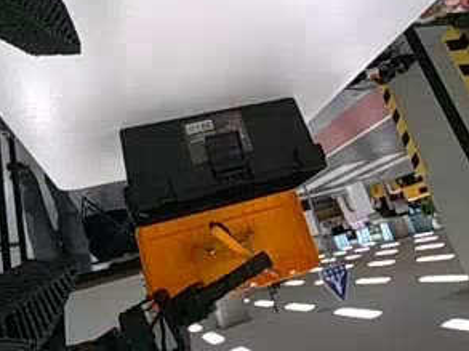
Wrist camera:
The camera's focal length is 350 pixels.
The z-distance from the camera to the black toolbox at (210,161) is 0.585 metres.
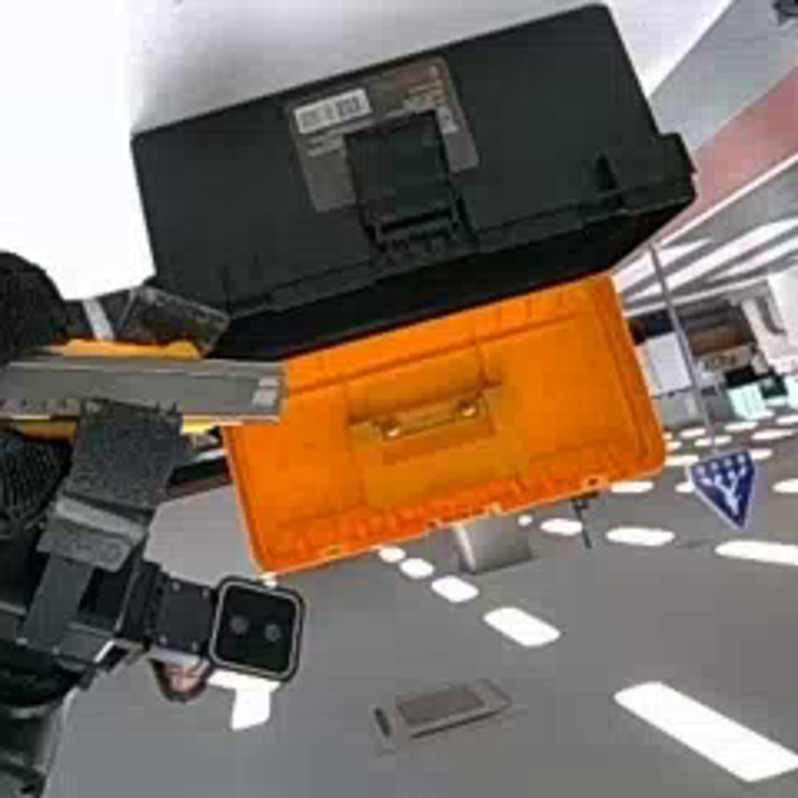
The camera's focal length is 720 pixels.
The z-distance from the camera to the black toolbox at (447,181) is 0.449 metres.
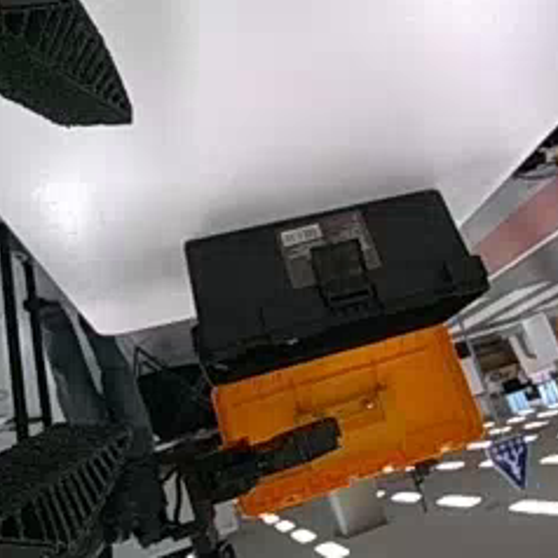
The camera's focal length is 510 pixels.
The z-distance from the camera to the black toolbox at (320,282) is 0.581 metres.
